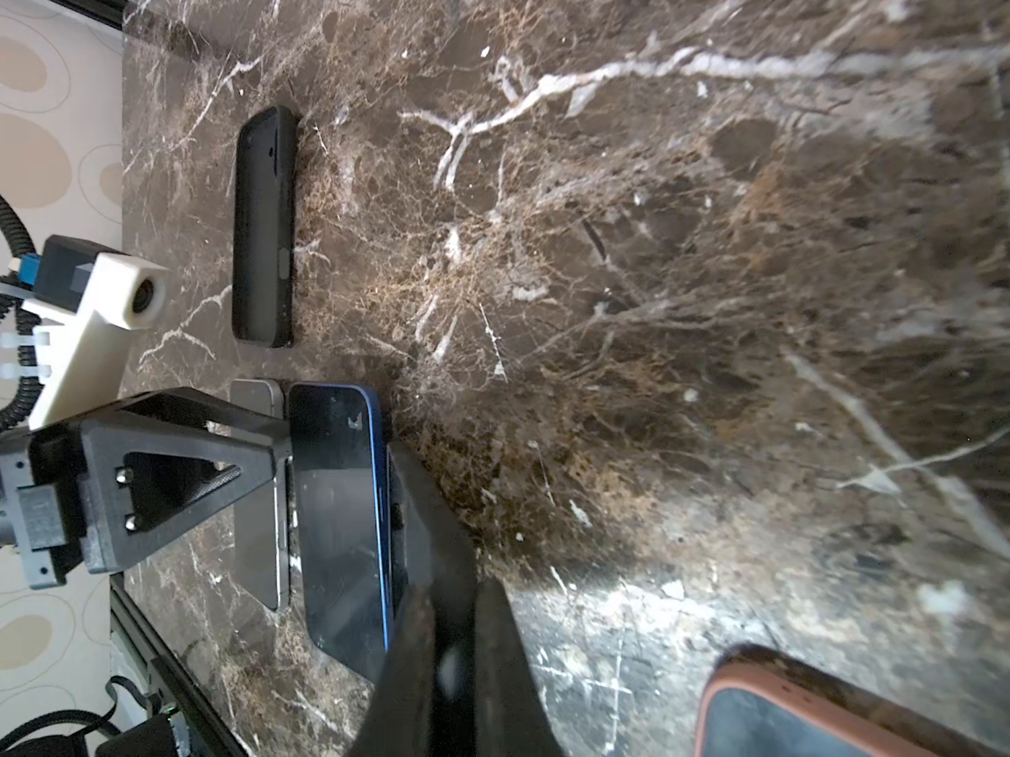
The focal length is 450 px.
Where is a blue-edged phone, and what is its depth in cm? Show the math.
Pixel: (334, 413)
Edges: (334, 384), (354, 670)
Apparent size = sqrt((354 - 334)^2 + (670 - 384)^2) = 287 px
Real size ≈ 14.4 cm
Depth = focal length * real size / apparent size = 450 * 14.4 / 287 = 22.6 cm
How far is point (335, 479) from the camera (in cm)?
23.8
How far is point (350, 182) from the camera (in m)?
0.26
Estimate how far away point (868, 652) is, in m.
0.11
